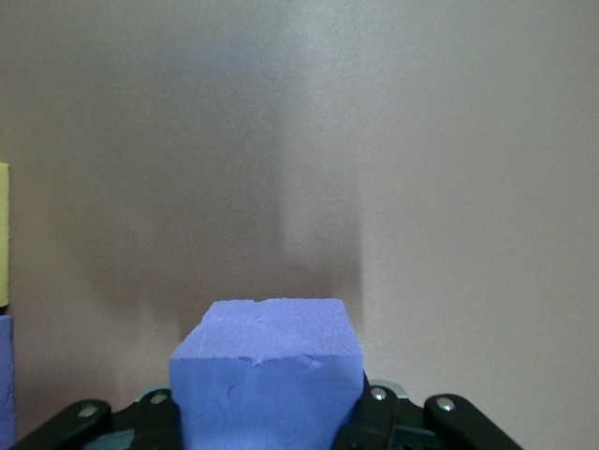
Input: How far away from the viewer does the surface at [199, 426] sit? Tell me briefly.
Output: The depth is 0.109 m.
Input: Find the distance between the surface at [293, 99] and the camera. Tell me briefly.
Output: About 0.180 m from the camera.
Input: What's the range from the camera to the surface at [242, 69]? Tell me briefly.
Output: Its depth is about 0.177 m.
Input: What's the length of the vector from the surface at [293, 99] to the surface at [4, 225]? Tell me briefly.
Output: Around 0.146 m.
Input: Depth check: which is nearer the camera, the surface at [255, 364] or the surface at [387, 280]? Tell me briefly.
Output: Pretty sure it's the surface at [255, 364].
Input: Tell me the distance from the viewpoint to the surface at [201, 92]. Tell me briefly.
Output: 0.175 m.
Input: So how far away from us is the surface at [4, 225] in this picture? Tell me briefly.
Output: The camera is 0.163 m from the surface at [4, 225].
